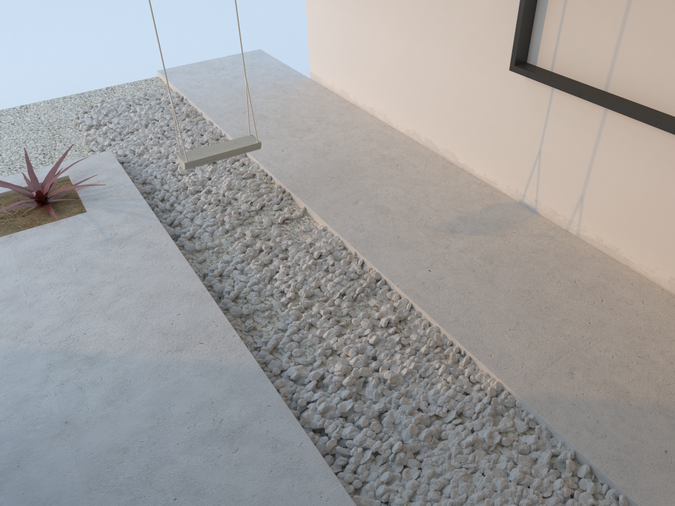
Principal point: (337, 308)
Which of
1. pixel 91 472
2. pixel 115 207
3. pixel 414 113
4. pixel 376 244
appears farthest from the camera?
pixel 414 113

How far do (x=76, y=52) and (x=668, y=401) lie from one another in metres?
8.83

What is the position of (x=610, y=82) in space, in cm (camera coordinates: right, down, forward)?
(125, -104, 267)

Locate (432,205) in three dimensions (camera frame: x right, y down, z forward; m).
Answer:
(0.57, -0.61, 3.49)

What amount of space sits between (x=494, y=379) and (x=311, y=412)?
78 cm

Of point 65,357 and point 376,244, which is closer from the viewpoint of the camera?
point 65,357

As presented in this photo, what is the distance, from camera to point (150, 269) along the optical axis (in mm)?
2989

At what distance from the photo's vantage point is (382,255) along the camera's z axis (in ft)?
10.2

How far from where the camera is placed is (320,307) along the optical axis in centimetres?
284

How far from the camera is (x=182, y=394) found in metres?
2.34

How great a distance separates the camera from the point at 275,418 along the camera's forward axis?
2.23 metres

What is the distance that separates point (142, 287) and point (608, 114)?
2.40m

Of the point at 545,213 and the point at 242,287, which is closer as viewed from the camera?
the point at 242,287

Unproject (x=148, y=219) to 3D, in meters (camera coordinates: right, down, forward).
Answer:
(-1.09, -0.51, 3.36)

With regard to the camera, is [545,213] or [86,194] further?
[86,194]

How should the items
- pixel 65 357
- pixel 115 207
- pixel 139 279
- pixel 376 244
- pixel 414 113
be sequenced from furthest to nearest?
pixel 414 113 → pixel 115 207 → pixel 376 244 → pixel 139 279 → pixel 65 357

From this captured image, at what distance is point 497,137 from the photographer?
345cm

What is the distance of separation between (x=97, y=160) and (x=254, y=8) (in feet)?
23.5

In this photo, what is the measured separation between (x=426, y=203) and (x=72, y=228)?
2068 mm

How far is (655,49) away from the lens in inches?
95.9

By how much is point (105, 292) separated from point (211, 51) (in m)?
6.40

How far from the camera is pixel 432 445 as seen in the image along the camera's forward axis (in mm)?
2216

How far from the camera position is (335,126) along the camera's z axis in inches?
173
